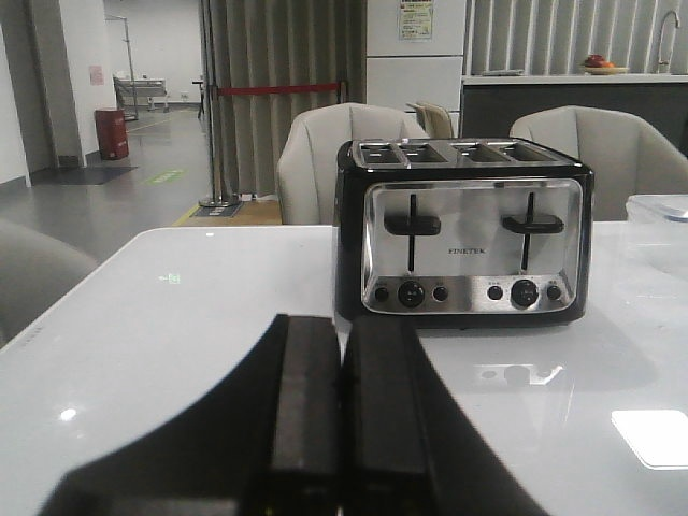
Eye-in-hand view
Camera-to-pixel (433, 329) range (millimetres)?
566 mm

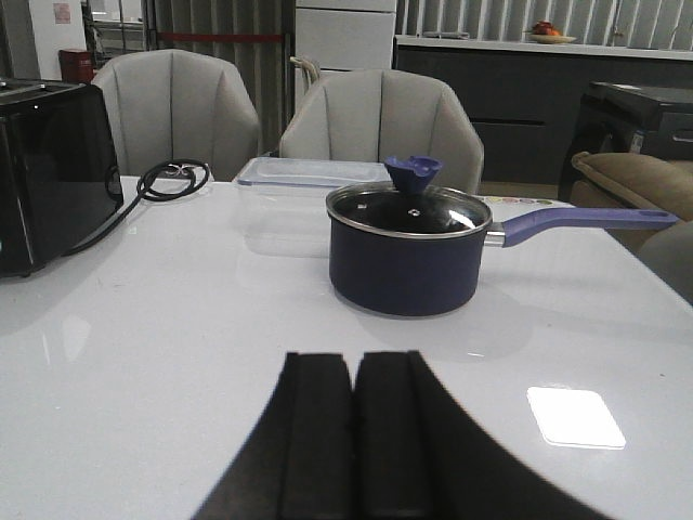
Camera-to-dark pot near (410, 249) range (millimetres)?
491 mm

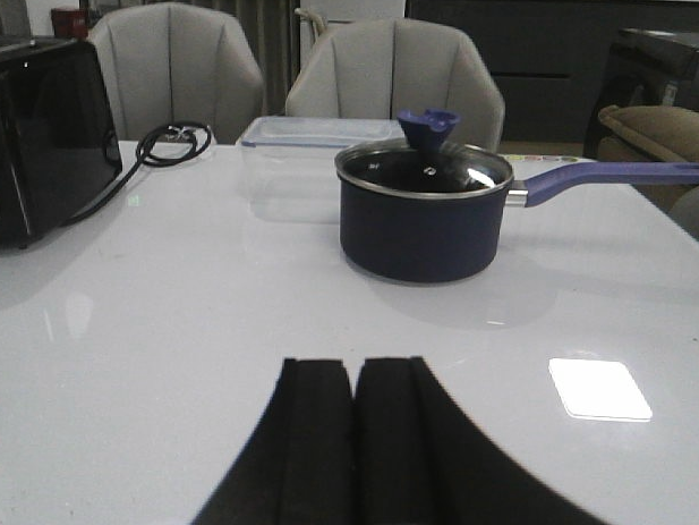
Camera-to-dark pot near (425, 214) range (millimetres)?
485 mm

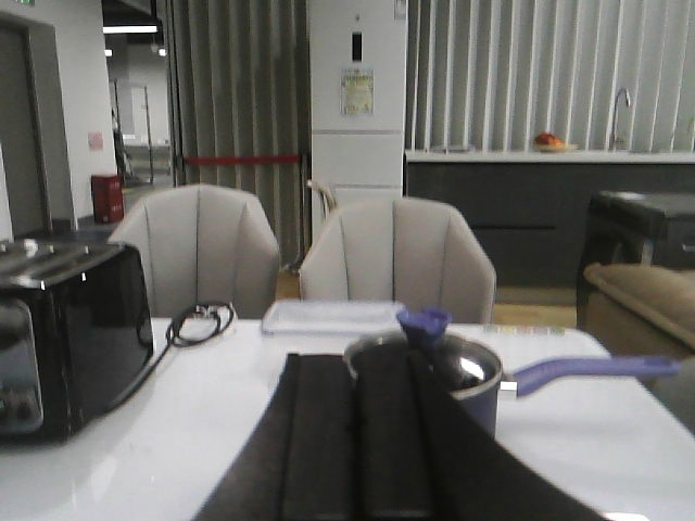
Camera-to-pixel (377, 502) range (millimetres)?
75 mm

